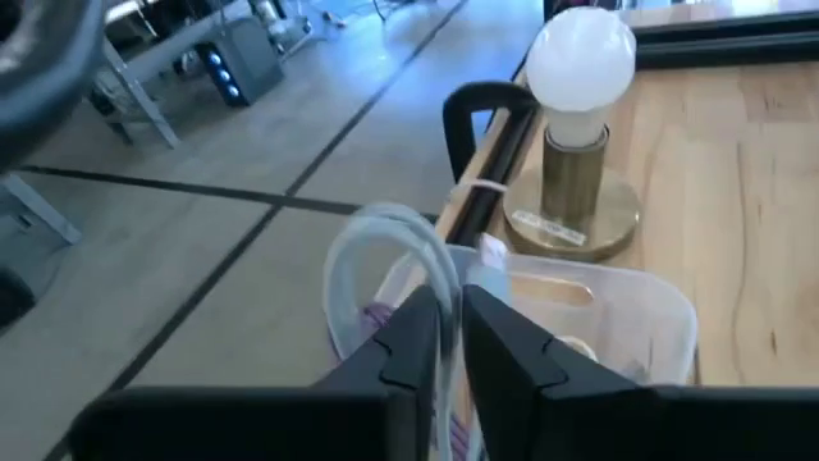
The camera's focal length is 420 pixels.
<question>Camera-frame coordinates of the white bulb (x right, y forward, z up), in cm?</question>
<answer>(9.2, 21.9, 10.0)</answer>
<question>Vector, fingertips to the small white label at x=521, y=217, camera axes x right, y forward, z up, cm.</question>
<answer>(7.1, 20.0, 3.2)</answer>
